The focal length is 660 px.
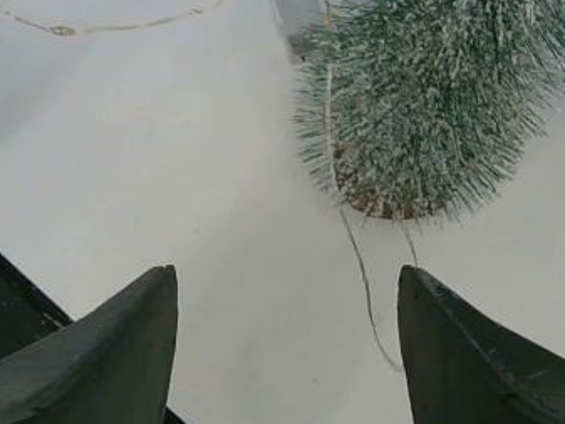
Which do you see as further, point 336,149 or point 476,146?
point 336,149

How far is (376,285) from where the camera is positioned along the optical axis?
0.419 m

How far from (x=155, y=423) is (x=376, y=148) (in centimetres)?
25.1

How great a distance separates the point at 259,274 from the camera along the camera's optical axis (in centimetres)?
42.8

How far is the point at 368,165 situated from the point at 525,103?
0.312ft

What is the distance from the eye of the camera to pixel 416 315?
129 mm

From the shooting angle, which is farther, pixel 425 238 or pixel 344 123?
pixel 425 238

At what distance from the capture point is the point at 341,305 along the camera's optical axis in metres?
0.415

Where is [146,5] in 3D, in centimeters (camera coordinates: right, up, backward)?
(-11.0, 16.7, -53.2)

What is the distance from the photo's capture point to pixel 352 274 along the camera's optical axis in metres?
0.424

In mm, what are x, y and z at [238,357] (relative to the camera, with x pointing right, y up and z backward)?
(-27, -90, -407)

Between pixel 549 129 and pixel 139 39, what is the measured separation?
316mm

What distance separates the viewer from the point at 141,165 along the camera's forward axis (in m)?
0.469

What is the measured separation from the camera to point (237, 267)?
1.416 ft

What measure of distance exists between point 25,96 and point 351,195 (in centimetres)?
26.5

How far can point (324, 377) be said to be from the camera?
397 mm

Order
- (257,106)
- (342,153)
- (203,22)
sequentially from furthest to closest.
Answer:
(203,22)
(257,106)
(342,153)

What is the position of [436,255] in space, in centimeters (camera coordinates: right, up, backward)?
(10.0, -2.8, -42.5)

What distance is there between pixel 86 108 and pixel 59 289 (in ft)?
0.466

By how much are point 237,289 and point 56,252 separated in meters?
0.128

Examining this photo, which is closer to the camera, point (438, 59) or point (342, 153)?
point (438, 59)

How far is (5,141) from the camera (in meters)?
0.486

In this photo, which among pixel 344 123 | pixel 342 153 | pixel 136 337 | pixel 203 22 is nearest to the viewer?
pixel 136 337
